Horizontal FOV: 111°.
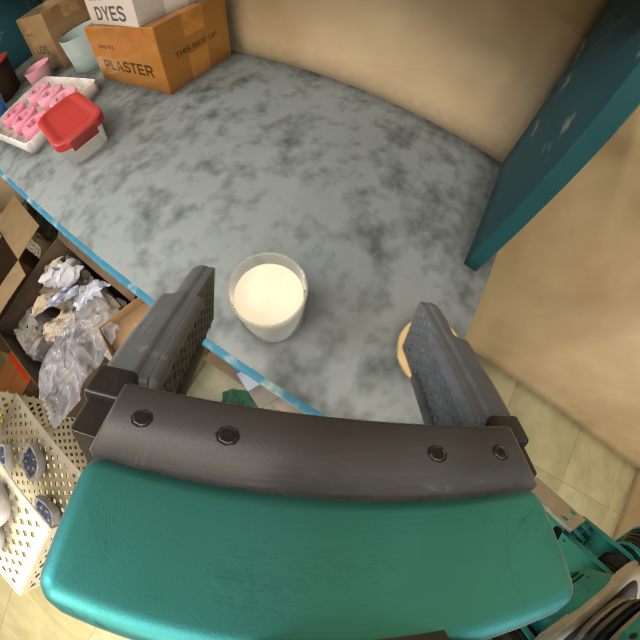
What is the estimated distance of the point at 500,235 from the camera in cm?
31.2

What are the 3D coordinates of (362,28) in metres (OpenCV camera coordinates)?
(0.068, -0.463, 0.377)

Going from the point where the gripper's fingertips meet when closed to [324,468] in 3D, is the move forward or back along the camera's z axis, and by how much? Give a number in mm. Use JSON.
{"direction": "back", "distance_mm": 97}

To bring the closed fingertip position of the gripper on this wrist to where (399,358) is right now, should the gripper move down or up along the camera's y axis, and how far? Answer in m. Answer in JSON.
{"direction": "down", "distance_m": 0.045}

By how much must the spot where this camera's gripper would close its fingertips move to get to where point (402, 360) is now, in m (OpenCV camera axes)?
(0.089, 0.047, 0.184)

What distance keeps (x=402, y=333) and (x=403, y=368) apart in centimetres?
3.8

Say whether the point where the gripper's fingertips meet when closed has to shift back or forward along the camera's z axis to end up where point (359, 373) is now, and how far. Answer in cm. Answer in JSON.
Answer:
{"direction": "forward", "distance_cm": 18.8}

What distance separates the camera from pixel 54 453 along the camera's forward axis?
0.62 m

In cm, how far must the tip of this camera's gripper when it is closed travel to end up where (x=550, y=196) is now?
24.9

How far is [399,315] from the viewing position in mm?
364

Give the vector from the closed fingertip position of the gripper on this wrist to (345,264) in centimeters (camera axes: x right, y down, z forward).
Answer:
(3.2, -5.9, 22.4)

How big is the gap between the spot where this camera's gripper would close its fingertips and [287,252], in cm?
23.8

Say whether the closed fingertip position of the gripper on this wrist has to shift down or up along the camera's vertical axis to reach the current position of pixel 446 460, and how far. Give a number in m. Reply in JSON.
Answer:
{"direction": "down", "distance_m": 0.035}

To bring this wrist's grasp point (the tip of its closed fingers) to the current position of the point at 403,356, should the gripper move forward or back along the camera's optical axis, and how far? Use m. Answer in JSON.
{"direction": "forward", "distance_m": 0.185}

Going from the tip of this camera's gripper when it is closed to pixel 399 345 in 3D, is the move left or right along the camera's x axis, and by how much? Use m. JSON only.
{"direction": "right", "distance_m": 0.086}

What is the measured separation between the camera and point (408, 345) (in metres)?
0.16

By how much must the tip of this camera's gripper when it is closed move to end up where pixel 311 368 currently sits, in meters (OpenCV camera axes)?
(-0.007, 0.055, 0.186)

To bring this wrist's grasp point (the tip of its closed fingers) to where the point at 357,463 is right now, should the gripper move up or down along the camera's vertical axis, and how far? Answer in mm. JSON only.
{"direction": "down", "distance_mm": 32}
